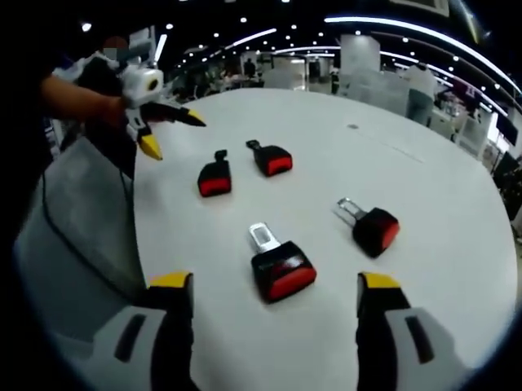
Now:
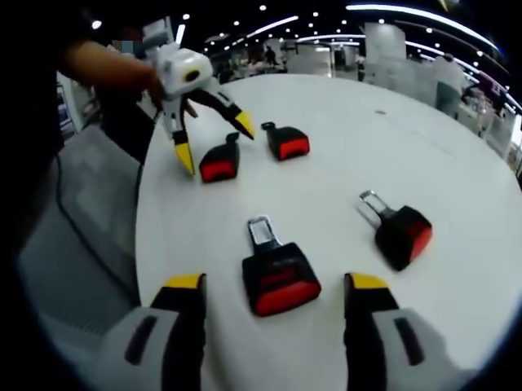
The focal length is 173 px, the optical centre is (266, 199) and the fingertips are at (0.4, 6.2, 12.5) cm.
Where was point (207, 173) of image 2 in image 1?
[205, 188]
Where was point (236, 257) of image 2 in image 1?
[241, 257]
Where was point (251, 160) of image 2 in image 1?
[242, 176]
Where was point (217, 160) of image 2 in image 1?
[213, 177]
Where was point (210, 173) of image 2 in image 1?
[207, 188]
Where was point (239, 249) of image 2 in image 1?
[243, 251]
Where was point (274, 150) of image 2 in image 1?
[261, 166]
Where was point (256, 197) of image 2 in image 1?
[251, 207]
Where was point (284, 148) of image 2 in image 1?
[271, 165]
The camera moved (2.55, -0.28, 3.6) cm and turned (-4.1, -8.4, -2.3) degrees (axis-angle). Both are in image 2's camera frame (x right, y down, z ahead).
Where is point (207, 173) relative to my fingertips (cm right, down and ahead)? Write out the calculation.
In image 1: (205, 188)
Lens distortion: small
Corrected for the turn = (205, 188) rotated by (4.1, 8.4, 2.3) degrees = (233, 174)
Shift in x = 233 - 207 = 26 px
Pixels from centre = 233 - 266 = -33 px
Depth = (focal length * move right - pixels from centre * move ahead) / shift = (173 * 2.55 - (-33) * 3.6) / 26 = (441.15 - (-118.8)) / 26 = 559.95 / 26 = 21.5 cm
Right of the camera: about -7.7 cm
Down from the camera: about -3.5 cm
From the fingertips = (right, down, depth) - fingertips = (-7.7, -3.5, 21.5) - (0.4, 6.2, 12.5) = (-8.1, -9.7, 9.0) cm
Between the fingers? no
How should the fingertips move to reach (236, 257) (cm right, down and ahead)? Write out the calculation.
In image 1: (241, 257)
Lens distortion: small
Corrected for the turn = (241, 257) rotated by (4.1, 8.4, 2.3) degrees = (265, 242)
Shift in x = 265 - 236 = 29 px
Pixels from centre = 265 - 266 = -1 px
Depth = (focal length * move right - pixels from centre * move ahead) / shift = (173 * 2.55 - (-1) * 3.6) / 29 = (441.15 - (-3.6)) / 29 = 444.75 / 29 = 15.3 cm
Right of the camera: about -2.9 cm
Down from the camera: about 5.3 cm
From the fingertips = (right, down, depth) - fingertips = (-2.9, 5.3, 15.3) - (0.4, 6.2, 12.5) = (-3.3, -0.9, 2.8) cm
Between the fingers? no
